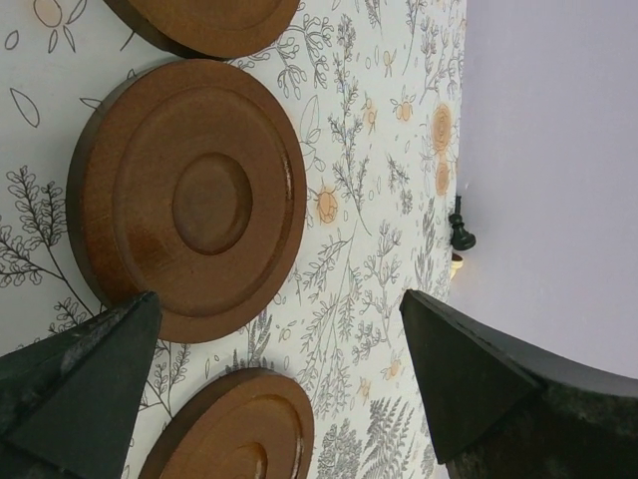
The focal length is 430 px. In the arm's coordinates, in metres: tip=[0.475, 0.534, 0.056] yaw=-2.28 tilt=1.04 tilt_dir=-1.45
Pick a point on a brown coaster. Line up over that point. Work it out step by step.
Brown coaster: pixel (187, 192)
Spot straight below the gripper: (208, 278)
Gap right in the image ≈ -0.007 m
Gap up in the image ≈ 0.035 m
Image right, in the arm's axes = (cos(yaw), sin(yaw)) = (cos(-2.28), sin(-2.28)) = (-0.651, -0.759)
Image up, in the arm's axes = (-sin(yaw), cos(yaw)) = (0.759, -0.651)
Move = gap right × image right + gap up × image up = -0.007 × (-0.651, -0.759) + 0.035 × (0.759, -0.651) = (0.031, -0.017) m
New position = tip + move = (0.475, 0.534) + (0.031, -0.017) = (0.506, 0.517) m
Length of the move = √(0.031² + (-0.017)²) = 0.035 m
Already lined up (within 0.02 m)? 0.035 ≥ 0.02, so no
